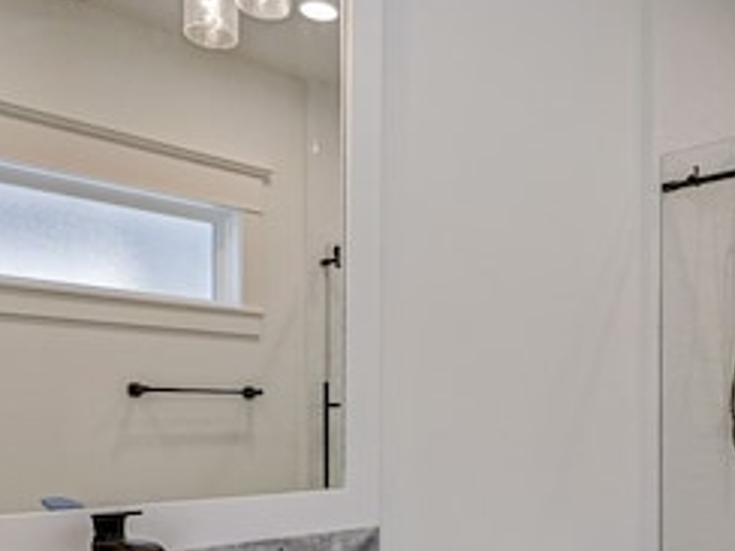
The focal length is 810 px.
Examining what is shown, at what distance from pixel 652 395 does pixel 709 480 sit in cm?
35

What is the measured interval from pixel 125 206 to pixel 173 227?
0.08m

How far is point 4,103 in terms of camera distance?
1.42 metres

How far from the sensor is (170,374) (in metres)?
1.49

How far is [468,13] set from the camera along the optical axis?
196 cm

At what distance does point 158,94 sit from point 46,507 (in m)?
0.70

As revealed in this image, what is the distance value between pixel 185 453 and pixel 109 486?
0.13 m

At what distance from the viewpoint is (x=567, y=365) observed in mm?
2036

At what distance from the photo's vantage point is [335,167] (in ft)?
5.56

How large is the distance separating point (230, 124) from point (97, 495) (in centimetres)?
69

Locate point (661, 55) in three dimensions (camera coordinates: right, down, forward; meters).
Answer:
(0.87, -0.64, 2.39)

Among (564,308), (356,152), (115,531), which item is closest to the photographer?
(115,531)

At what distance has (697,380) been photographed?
235 centimetres

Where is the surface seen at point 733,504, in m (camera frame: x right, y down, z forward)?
(1.16, 0.72, 2.33)

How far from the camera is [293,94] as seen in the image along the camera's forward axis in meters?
1.70

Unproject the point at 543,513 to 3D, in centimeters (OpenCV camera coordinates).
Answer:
(43, 58, 191)

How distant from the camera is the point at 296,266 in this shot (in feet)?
5.39

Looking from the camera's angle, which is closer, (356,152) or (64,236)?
(64,236)

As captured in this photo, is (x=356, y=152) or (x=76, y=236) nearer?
(x=76, y=236)

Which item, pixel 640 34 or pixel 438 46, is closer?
pixel 438 46

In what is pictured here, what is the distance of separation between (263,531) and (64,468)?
335 mm

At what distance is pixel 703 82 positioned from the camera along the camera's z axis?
254cm

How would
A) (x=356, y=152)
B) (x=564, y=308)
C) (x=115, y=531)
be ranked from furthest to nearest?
1. (x=564, y=308)
2. (x=356, y=152)
3. (x=115, y=531)
